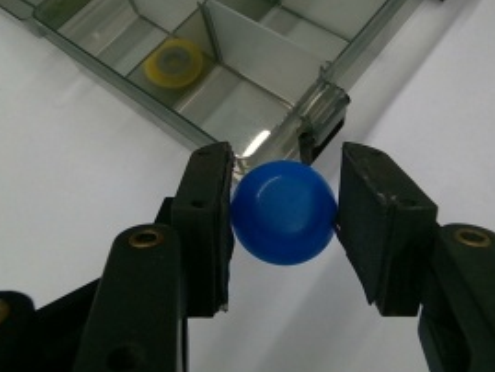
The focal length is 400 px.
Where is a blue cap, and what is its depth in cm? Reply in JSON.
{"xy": [282, 212], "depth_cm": 9.7}
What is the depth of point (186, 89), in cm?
19.9
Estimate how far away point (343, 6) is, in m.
0.189
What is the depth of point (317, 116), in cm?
15.3
